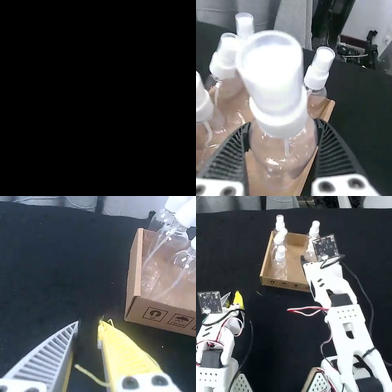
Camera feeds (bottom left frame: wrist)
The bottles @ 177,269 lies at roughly 19.8 cm from the camera.
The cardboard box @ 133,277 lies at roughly 23.9 cm from the camera.
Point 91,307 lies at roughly 25.4 cm from the camera.
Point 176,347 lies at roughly 23.0 cm from the camera.
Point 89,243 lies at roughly 34.7 cm from the camera.
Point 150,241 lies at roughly 28.6 cm from the camera.
